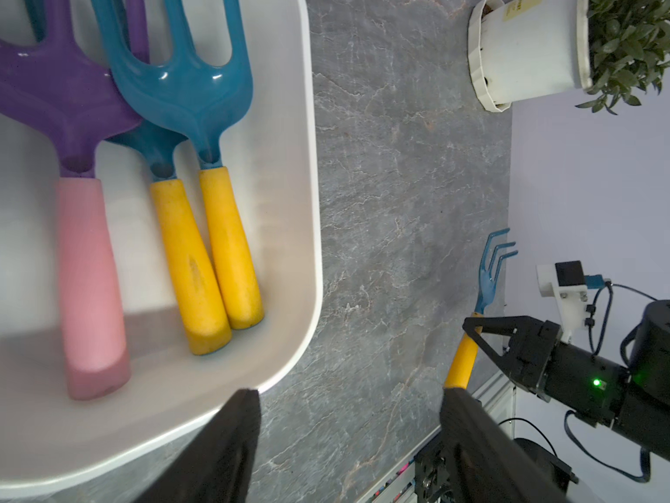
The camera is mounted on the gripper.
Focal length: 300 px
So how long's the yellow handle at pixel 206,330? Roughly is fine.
4 inches.
